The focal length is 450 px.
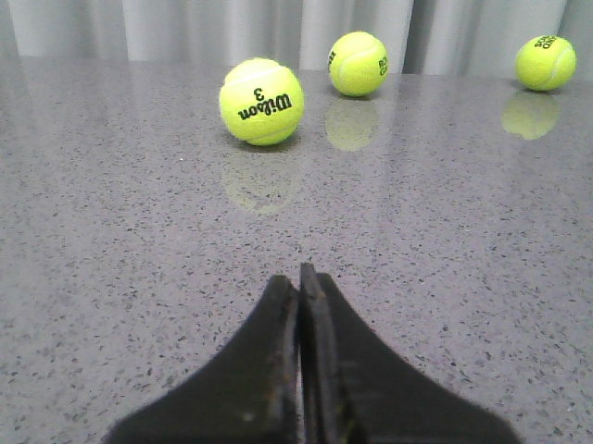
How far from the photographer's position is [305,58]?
62.6 centimetres

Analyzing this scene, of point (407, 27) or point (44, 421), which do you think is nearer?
point (44, 421)

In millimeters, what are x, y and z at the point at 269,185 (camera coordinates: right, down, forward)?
(-19, -11, 312)

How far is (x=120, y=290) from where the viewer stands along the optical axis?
212 mm

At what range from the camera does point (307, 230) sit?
0.866 ft

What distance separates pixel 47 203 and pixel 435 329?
23.2cm

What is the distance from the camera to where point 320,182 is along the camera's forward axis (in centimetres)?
31.9

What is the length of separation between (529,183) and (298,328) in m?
0.281

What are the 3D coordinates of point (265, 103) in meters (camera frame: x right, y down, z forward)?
(-0.024, -0.073, 0.338)

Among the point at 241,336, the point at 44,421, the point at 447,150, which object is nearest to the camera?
the point at 241,336

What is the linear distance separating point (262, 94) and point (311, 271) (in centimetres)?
23.8

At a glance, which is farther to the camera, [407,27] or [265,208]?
[407,27]

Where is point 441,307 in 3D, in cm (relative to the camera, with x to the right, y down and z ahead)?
(6.7, 4.9, 21.1)

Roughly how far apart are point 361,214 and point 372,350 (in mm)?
205

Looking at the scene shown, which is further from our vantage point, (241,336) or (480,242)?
(480,242)

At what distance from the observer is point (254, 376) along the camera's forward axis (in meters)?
0.072

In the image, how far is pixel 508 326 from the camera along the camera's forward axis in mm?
202

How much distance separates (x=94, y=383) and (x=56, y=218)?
0.128m

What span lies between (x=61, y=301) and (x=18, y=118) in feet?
0.883

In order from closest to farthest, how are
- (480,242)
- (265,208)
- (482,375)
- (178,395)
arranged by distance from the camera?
(178,395)
(482,375)
(480,242)
(265,208)

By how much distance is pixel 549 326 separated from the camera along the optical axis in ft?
0.667

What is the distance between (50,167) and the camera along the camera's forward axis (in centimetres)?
31.9

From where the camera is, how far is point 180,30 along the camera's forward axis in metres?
0.616
